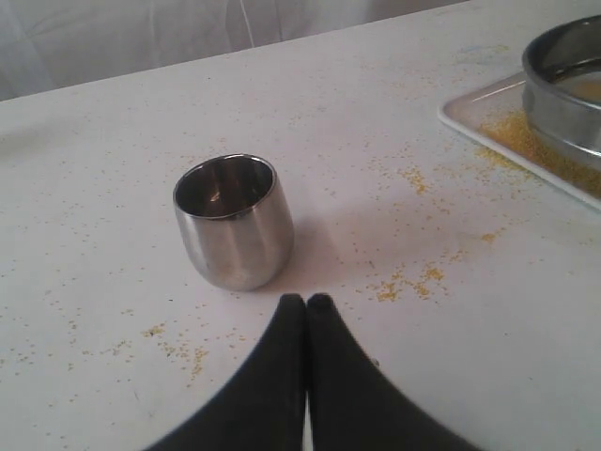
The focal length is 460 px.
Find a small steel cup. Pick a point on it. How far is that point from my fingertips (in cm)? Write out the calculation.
Where the fingertips would meet: pixel (305, 328), depth ≈ 12.0 cm
Small steel cup: pixel (223, 185), depth ≈ 32.0 cm
Forward = object depth − fingertip depth = 32.0 − 12.0 = 20.0 cm
Right of the fingertips ≈ -5.4 cm
Down from the fingertips ≈ -4.5 cm
Total distance = √(forward² + right² + down²) = √(20.0² + (-5.4)² + (-4.5)²) = 21.2 cm
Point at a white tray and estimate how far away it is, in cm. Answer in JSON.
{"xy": [491, 102], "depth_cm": 47.0}
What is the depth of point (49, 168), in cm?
48.6
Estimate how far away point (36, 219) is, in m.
0.418
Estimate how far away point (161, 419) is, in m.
0.258
